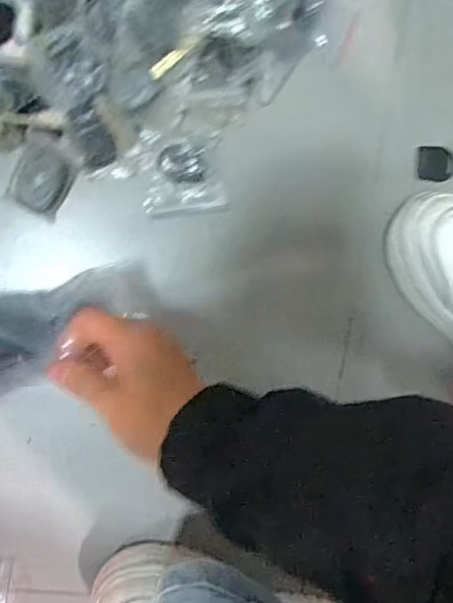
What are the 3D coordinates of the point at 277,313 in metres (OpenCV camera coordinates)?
(0.048, 0.011, 0.477)

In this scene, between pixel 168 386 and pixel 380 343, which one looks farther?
pixel 380 343

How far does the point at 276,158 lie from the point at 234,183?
44 mm

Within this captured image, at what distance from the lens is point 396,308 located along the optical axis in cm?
48.0

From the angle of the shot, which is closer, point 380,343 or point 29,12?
point 29,12

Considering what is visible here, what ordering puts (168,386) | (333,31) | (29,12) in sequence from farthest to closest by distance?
(333,31), (29,12), (168,386)

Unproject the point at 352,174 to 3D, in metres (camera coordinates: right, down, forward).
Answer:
(0.117, -0.119, 0.472)

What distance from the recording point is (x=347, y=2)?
0.450 m

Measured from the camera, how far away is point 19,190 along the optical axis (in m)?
0.423

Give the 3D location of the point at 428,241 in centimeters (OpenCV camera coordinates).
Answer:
(16.8, -5.0, 42.0)

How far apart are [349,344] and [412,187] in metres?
0.160

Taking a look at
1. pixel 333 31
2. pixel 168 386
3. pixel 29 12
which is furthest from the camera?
pixel 333 31

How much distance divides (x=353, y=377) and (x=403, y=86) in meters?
0.275

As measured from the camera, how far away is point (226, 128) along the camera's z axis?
1.462ft

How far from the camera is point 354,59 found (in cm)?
45.7

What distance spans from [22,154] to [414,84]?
0.355 meters

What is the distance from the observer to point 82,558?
1.486 ft

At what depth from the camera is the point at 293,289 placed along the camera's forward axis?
0.478m

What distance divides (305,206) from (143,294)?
16.8 centimetres

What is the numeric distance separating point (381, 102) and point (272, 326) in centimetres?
23.0

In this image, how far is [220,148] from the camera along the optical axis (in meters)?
0.449

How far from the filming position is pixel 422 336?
48.6 cm
